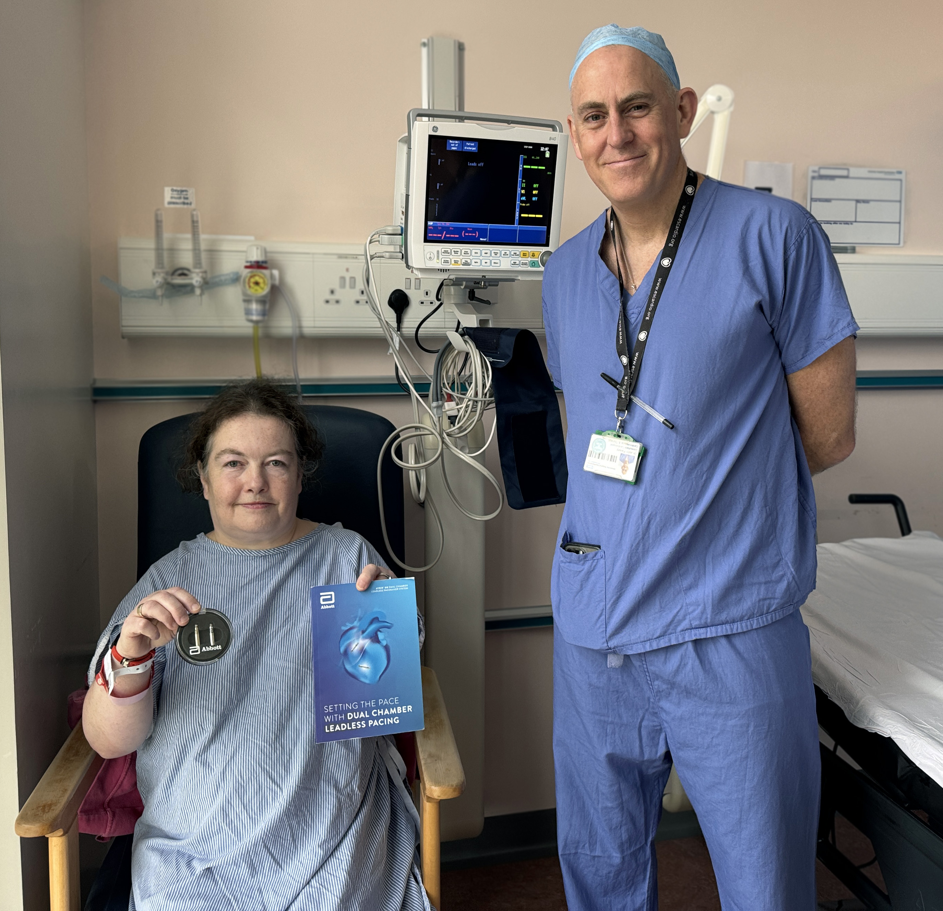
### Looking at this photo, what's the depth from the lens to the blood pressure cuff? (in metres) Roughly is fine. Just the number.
2.1

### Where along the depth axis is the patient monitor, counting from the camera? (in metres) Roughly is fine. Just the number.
2.1

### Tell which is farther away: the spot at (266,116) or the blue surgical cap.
spot at (266,116)

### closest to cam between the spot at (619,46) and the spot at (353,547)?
spot at (619,46)

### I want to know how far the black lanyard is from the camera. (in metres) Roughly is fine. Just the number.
1.8

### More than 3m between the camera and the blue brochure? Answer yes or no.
no

